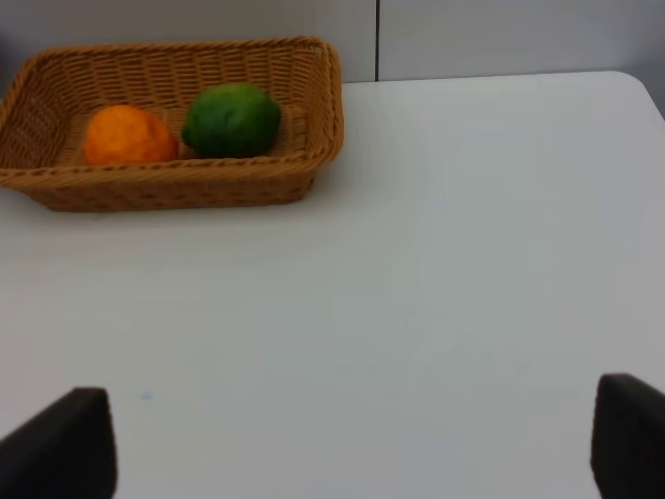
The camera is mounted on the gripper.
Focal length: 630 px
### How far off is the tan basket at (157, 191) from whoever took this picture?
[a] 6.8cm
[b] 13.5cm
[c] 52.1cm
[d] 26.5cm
[c]

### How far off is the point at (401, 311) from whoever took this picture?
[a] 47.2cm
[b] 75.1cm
[a]

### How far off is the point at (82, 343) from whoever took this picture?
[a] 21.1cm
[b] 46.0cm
[b]

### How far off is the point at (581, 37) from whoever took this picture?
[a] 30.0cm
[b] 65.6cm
[b]

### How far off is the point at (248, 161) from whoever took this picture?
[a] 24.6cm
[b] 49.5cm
[b]

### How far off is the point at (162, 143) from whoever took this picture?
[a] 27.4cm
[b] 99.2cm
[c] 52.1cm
[c]

